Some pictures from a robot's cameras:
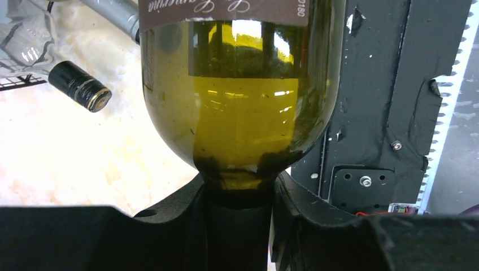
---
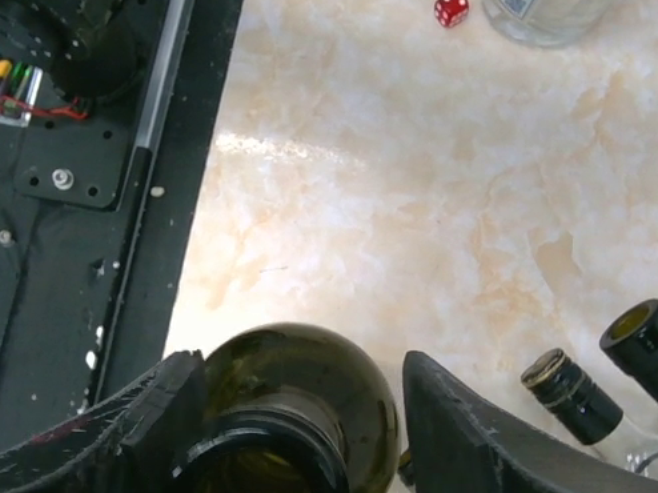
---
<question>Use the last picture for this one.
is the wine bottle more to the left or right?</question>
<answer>Right</answer>
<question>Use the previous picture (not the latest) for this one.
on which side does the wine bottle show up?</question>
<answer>Left</answer>
